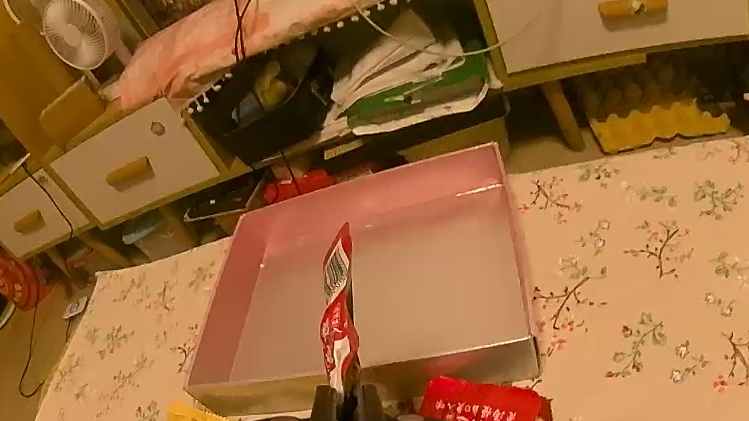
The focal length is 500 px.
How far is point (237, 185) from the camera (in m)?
0.98
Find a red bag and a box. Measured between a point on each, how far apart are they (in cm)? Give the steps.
Red bag: pixel (480, 409), depth: about 26.0 cm
Box: pixel (440, 274), depth: about 37.7 cm
Difference in the image plane: about 7.6 cm
Depth difference = 37.7 - 26.0 = 11.7 cm
Distance = sqrt(difference in the image plane^2 + depth difference^2) = sqrt(7.6^2 + 11.7^2) = 14.0 cm
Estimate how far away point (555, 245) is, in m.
0.35
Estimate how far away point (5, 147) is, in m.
1.03
